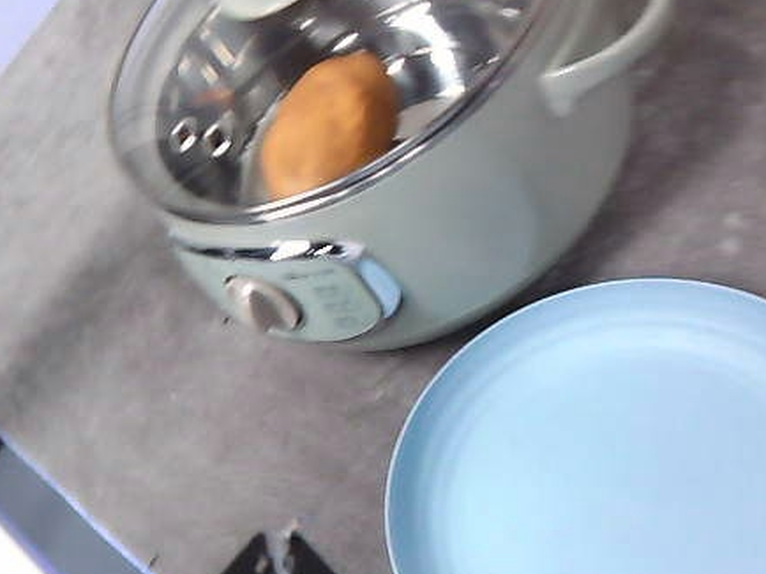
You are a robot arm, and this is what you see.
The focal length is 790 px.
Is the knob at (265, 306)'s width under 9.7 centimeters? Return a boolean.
True
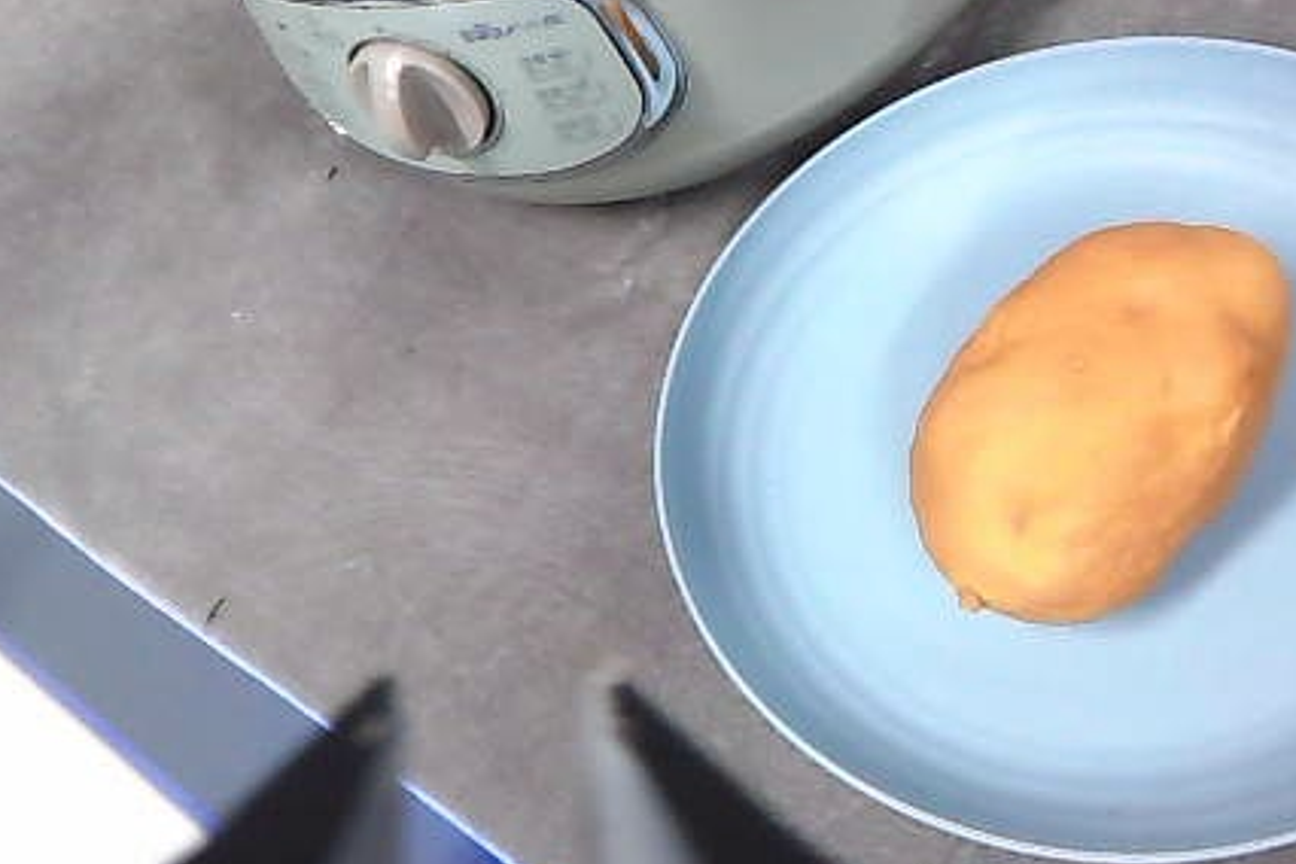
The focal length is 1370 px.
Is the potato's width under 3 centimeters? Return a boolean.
False
